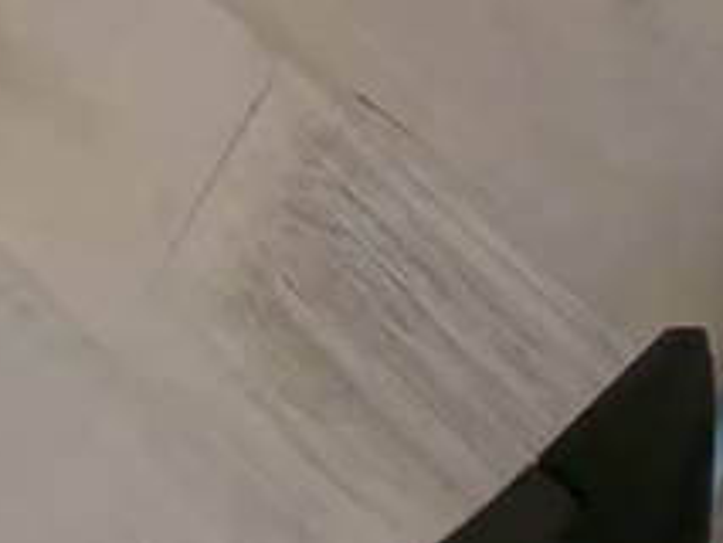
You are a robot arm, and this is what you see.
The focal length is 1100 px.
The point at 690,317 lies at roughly 11.5 centimeters from the camera.
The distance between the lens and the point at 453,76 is 12.7 centimeters.
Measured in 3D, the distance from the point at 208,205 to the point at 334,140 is 2.0 centimeters.
